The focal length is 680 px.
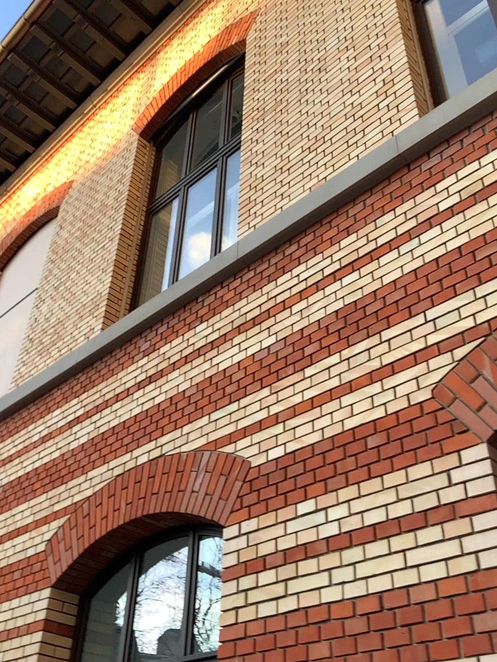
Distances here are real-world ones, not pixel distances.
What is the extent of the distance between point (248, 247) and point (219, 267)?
297mm

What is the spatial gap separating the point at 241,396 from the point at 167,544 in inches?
43.5

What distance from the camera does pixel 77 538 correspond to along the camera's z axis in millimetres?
4652

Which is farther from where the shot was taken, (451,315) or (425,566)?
(451,315)

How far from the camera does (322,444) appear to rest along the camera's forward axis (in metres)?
3.44

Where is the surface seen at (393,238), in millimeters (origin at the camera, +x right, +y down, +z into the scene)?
(799, -510, 3768)

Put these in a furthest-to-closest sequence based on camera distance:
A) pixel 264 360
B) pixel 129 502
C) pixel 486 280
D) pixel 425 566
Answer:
pixel 129 502 → pixel 264 360 → pixel 486 280 → pixel 425 566

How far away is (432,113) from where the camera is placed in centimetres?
384

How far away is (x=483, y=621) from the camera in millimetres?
2511

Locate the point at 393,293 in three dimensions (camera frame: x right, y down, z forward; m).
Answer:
(0.76, -0.20, 3.58)

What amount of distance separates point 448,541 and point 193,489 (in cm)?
169

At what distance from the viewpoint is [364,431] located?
3.29 metres

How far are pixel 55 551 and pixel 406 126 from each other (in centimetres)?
366

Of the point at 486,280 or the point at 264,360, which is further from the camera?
the point at 264,360

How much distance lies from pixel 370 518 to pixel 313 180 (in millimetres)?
2424

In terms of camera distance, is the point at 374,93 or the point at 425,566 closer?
the point at 425,566

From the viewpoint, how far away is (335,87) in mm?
4879

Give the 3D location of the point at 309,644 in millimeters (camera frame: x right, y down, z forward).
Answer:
(261, 1339, 2945)

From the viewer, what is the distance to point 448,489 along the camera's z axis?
2.84 metres

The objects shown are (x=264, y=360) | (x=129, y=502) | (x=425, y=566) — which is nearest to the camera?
(x=425, y=566)

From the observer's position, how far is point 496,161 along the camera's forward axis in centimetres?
346

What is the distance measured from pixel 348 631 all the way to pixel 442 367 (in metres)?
1.21

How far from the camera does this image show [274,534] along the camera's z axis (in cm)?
338
